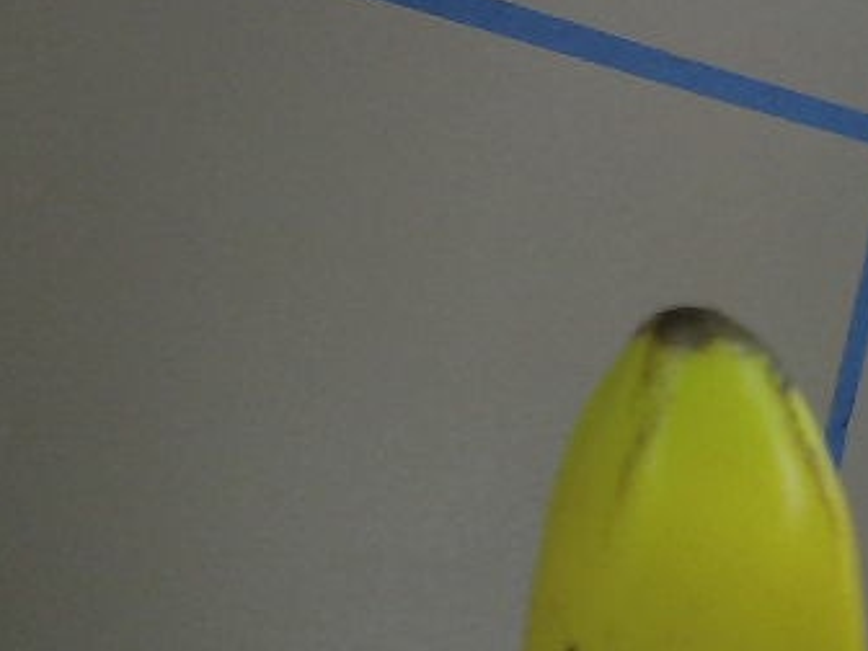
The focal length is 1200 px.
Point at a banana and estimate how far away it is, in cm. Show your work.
Location: (696, 621)
Opposite edges: (543, 541), (853, 541)
Span in the image = 853 - 543 = 310 px
True span ~ 3.1 cm
Depth = focal length * true span / span in the image = 1200 * 3.1 / 310 = 12.0 cm
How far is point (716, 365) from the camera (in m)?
0.121
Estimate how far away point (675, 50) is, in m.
0.376
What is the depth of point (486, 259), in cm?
35.4
